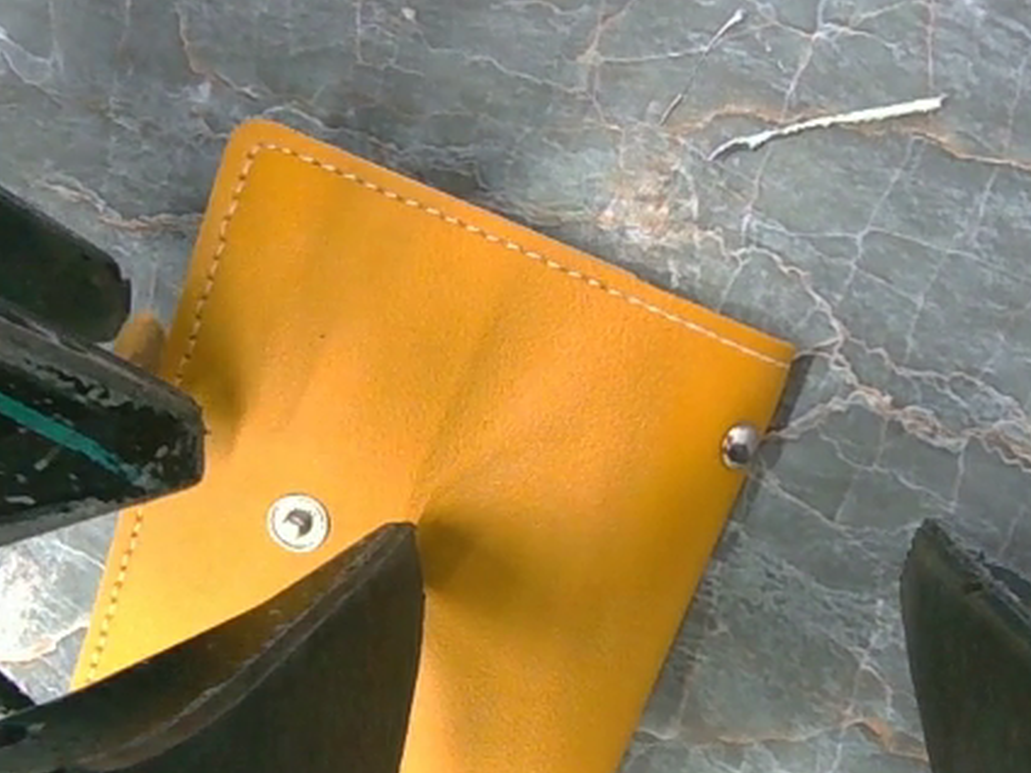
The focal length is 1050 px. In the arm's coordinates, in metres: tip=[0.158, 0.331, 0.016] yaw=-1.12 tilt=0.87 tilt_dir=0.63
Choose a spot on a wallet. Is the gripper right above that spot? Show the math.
Wallet: pixel (446, 377)
Where the gripper would land: (670, 536)
Error right in the picture: about -0.032 m
Error up in the picture: about 0.023 m
Picture right, in the arm's axes = (cos(yaw), sin(yaw)) = (cos(-1.12), sin(-1.12)) = (0.436, -0.900)
Picture up, in the arm's axes = (-sin(yaw), cos(yaw)) = (0.900, 0.436)
Move = error right * picture right + error up * picture up = -0.032 * (0.436, -0.900) + 0.023 * (0.900, 0.436) = (0.007, 0.039) m
New position = tip + move = (0.158, 0.331) + (0.007, 0.039) = (0.165, 0.370) m
Length of the move = sqrt(0.007^2 + 0.039^2) = 0.040 m
Lined up (within 0.02 m)? 0.040 >= 0.02, so no
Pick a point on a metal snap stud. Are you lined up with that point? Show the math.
Metal snap stud: pixel (295, 518)
Where the gripper would land: (670, 536)
Error right in the picture: about -0.057 m
Error up in the picture: about 0.001 m
Picture right, in the arm's axes = (cos(yaw), sin(yaw)) = (cos(-1.12), sin(-1.12)) = (0.436, -0.900)
Picture up, in the arm's axes = (-sin(yaw), cos(yaw)) = (0.900, 0.436)
Move = error right * picture right + error up * picture up = -0.057 * (0.436, -0.900) + 0.001 * (0.900, 0.436) = (-0.024, 0.052) m
New position = tip + move = (0.158, 0.331) + (-0.024, 0.052) = (0.134, 0.383) m
Length of the move = sqrt((-0.024)^2 + 0.052^2) = 0.057 m
Lined up (within 0.02 m)? 0.057 >= 0.02, so no
